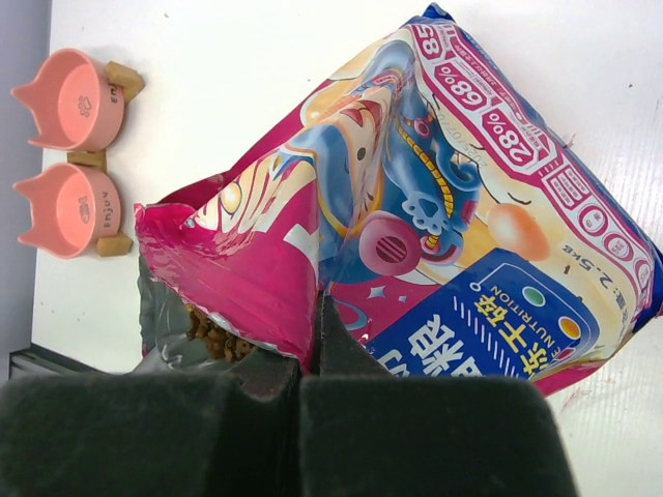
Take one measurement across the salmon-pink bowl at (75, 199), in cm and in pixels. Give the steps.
Actual size ≈ 12.7 cm
Edge pixels: (64, 163), (73, 257)
Size in the image = √((73 − 64)² + (257 − 163)²) = 94 px
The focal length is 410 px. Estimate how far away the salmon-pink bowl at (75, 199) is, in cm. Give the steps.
Depth = focal length × actual size / size in the image = 410 × 12.7 / 94 = 55.4 cm
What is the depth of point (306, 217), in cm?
13.1
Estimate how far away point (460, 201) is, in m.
0.24
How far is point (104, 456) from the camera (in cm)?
3.0
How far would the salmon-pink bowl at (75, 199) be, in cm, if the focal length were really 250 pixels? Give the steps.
Depth = focal length × actual size / size in the image = 250 × 12.7 / 94 = 33.8 cm
